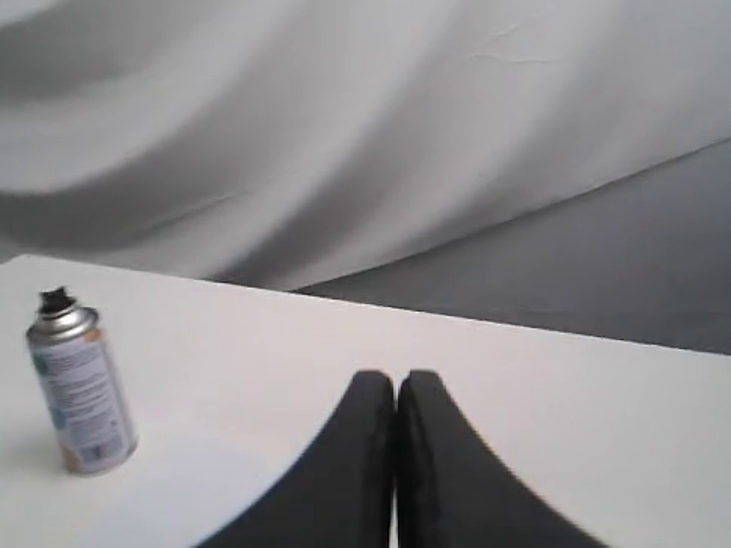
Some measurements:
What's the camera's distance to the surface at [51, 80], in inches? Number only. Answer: 49.5
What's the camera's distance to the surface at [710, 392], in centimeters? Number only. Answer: 63.6
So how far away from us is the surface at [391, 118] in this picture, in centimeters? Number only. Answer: 100.4
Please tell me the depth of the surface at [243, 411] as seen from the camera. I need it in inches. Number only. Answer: 27.9
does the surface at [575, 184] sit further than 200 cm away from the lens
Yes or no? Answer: No
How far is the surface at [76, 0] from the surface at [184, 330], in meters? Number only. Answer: 0.605
